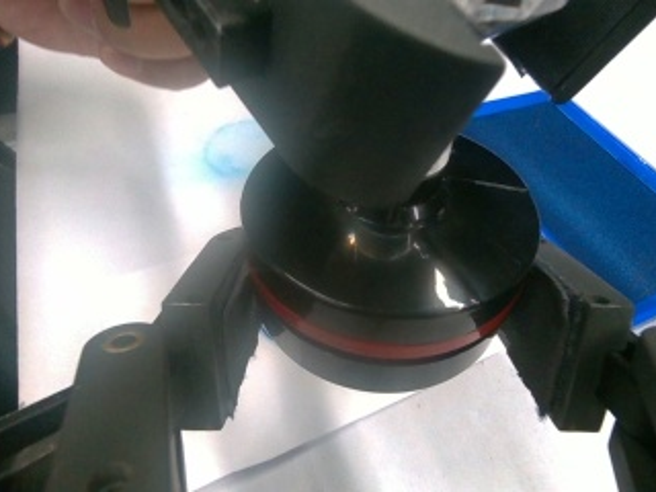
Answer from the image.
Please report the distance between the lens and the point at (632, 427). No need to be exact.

6 cm

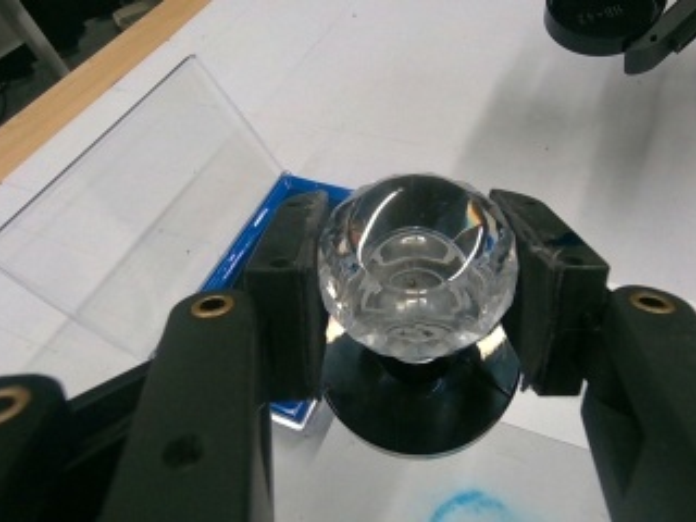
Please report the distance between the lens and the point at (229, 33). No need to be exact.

45 cm

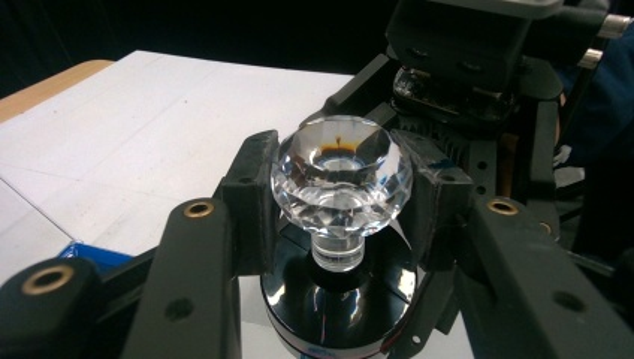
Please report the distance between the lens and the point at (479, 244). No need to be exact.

7 cm

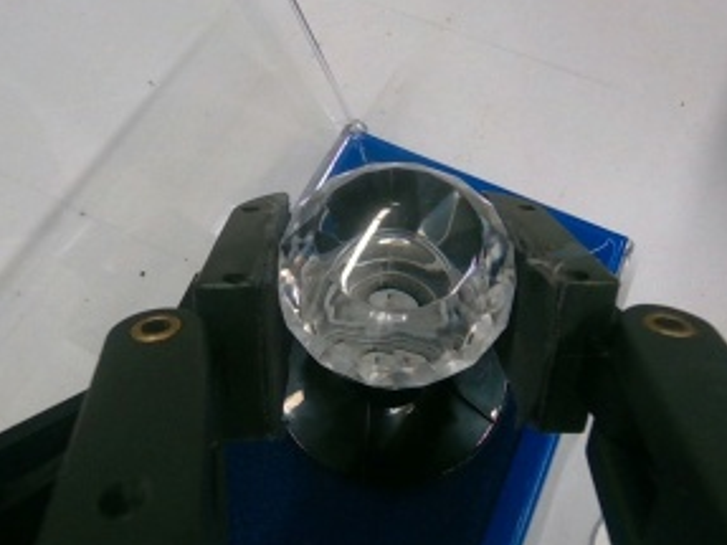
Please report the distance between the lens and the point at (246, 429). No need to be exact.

9 cm

